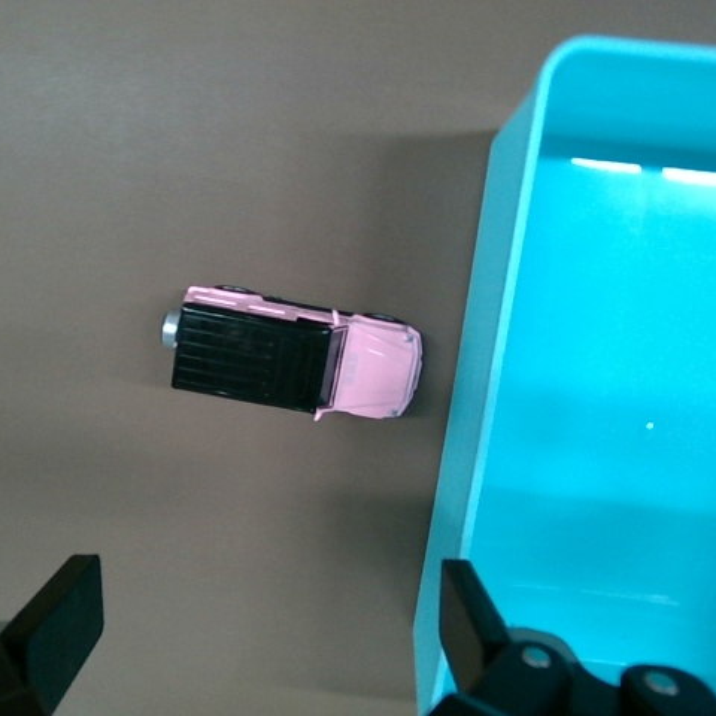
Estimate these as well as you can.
Input: by how far is the pink jeep toy above or below the gripper axis in the wrist cam image
Output: up: 53 mm
Input: Estimate how far the pink jeep toy sits to the left or right of the gripper tips.
Output: left: 19 mm
Input: how far in front of the tool tip is the pink jeep toy, along the approach
Output: roughly 117 mm
Input: Figure out whether the turquoise bin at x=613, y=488 lies left or right of the hand.
Output: right
Input: If the end effector travels 100 mm straight along where it's pointed, does it stop short of the turquoise bin?
Output: yes
